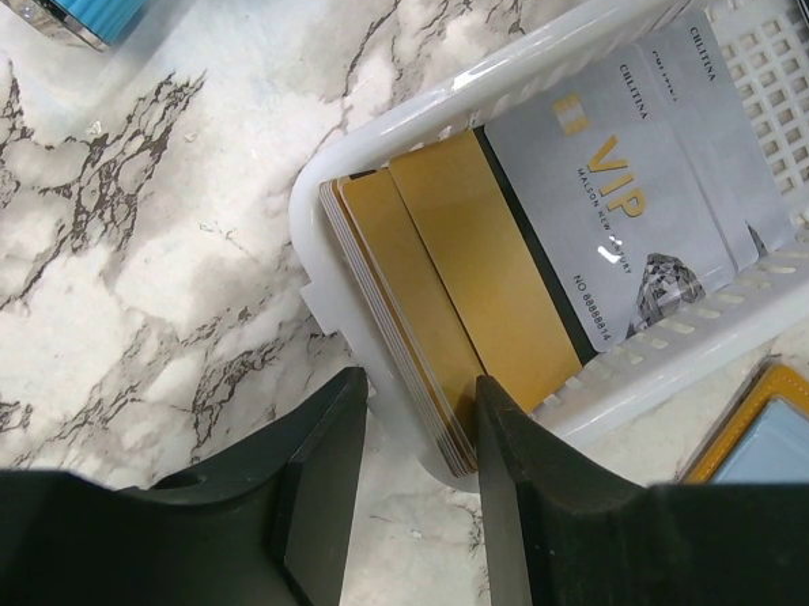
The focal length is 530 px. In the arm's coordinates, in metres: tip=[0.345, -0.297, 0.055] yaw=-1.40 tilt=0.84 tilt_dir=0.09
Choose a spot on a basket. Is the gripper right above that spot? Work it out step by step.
Basket: pixel (781, 78)
Where the gripper would land: (416, 390)
Offset right in the image ≈ 0.130 m
Offset up in the image ≈ 0.102 m
Image right, in the arm's axes = (cos(yaw), sin(yaw)) = (cos(-1.40), sin(-1.40)) = (0.170, -0.985)
Image up, in the arm's axes = (-sin(yaw), cos(yaw)) = (0.985, 0.170)
Move = offset right * image right + offset up * image up = 0.130 * (0.170, -0.985) + 0.102 * (0.985, 0.170) = (0.123, -0.111) m
Goal = tip + move = (0.345, -0.297) + (0.123, -0.111) = (0.468, -0.408) m
Length of the move = sqrt(0.123^2 + (-0.111)^2) = 0.166 m
Lined up (within 0.02 m)? 0.166 >= 0.02, so no
